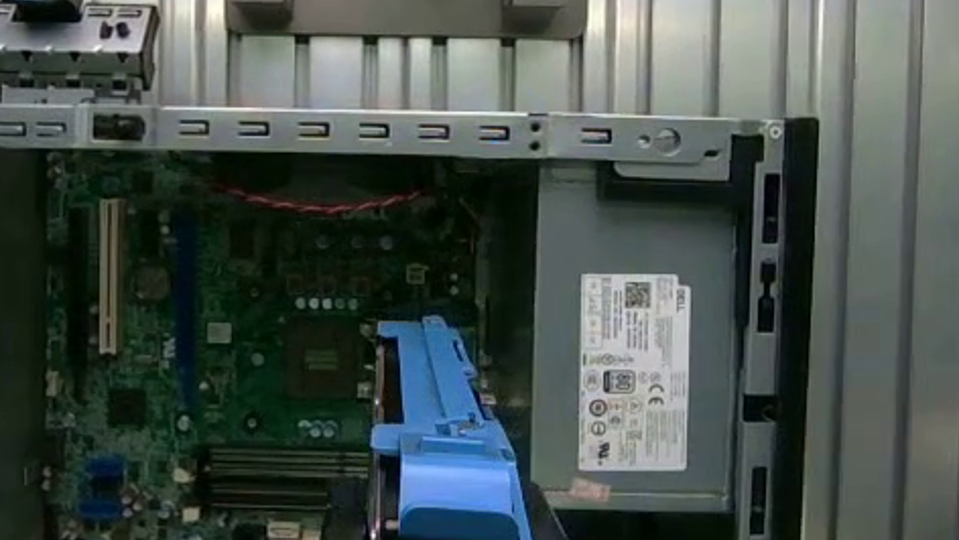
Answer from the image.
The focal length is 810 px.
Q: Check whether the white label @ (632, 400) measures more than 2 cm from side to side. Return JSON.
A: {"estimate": true}
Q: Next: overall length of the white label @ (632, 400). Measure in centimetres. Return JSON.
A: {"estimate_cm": 7.7}
